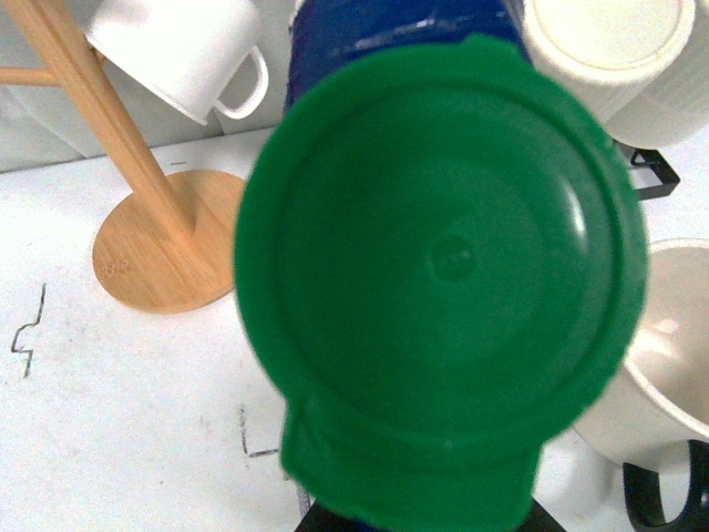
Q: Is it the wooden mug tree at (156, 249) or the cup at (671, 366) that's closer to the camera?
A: the cup
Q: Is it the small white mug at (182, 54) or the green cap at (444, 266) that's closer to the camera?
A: the green cap
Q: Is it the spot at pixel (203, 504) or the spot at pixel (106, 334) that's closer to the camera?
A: the spot at pixel (203, 504)
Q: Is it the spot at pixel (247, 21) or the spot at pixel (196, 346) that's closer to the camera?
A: the spot at pixel (247, 21)
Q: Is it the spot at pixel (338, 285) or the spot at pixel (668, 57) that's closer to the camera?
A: the spot at pixel (338, 285)
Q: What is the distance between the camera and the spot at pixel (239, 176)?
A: 14.3 in
